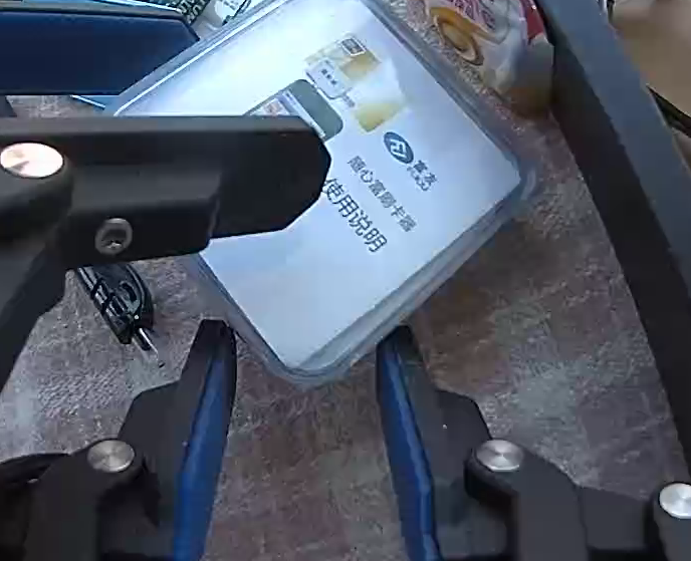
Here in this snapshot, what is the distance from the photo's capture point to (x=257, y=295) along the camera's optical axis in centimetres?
11.5

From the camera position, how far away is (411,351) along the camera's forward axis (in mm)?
112

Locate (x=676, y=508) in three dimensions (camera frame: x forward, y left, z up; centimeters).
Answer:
(7.1, -4.4, -3.2)

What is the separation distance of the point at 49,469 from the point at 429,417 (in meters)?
0.056

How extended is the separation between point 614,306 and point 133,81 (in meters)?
0.117

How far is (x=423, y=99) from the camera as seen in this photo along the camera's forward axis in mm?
123

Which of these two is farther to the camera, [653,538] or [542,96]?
[542,96]

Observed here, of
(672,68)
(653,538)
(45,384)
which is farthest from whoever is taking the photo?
(45,384)

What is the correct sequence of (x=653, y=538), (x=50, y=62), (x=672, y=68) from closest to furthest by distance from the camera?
(x=653, y=538) < (x=50, y=62) < (x=672, y=68)

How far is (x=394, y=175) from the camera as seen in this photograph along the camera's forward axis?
11.9cm

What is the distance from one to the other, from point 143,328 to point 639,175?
0.128m

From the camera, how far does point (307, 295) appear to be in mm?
115

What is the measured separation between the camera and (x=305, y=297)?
11.5cm

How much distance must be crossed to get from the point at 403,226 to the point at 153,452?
0.062 m

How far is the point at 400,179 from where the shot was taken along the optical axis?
4.69 inches

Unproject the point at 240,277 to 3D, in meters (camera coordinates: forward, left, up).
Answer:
(0.115, 0.020, 0.000)

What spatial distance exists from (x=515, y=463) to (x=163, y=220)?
2.25 inches

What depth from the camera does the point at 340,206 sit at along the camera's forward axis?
4.64 inches

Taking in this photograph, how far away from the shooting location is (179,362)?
0.160 m

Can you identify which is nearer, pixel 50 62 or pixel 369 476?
pixel 50 62

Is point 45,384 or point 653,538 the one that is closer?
point 653,538

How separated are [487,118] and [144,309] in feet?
0.332

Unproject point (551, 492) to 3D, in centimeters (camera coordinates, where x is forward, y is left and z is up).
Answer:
(7.7, -2.8, -2.9)
